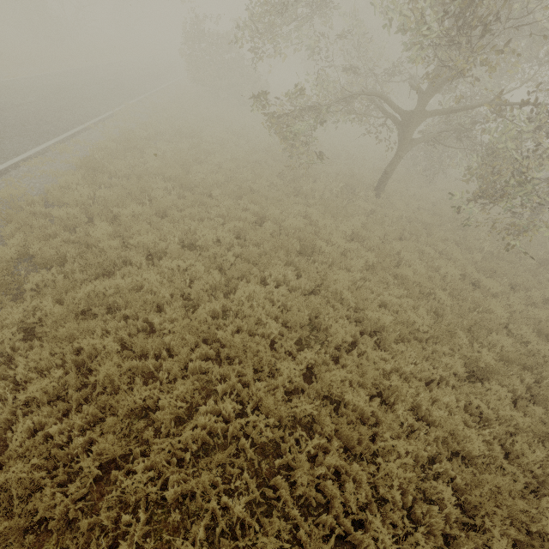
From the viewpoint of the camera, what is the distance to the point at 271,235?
9570 millimetres

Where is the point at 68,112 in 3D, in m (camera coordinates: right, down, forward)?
(-10.76, -8.43, 14.31)

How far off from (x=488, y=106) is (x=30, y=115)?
18637 mm

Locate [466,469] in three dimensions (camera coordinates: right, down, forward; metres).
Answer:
(3.26, 3.32, 4.67)

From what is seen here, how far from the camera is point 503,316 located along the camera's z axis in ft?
26.5

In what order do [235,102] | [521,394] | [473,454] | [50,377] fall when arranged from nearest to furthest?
[50,377] < [473,454] < [521,394] < [235,102]

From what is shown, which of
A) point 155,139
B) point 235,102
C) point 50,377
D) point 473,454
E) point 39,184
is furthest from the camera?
point 235,102

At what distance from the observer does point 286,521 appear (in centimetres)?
402

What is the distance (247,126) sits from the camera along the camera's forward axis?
18.3m

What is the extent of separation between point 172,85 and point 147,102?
7.84 meters

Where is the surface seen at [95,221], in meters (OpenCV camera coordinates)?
(-5.11, -1.51, 7.84)

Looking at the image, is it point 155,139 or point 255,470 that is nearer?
point 255,470

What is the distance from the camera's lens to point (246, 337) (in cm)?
590

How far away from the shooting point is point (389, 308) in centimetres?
755

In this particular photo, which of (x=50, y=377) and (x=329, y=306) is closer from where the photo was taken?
(x=50, y=377)

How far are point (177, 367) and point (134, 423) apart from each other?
1.06 metres

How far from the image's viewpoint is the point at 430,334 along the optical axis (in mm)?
7066

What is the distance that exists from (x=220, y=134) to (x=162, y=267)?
38.1 feet

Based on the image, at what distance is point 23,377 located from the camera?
14.8 ft

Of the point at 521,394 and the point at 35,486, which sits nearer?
the point at 35,486

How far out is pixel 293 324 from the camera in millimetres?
6418

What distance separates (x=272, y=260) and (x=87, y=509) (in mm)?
6071

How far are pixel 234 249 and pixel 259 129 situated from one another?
13669 mm
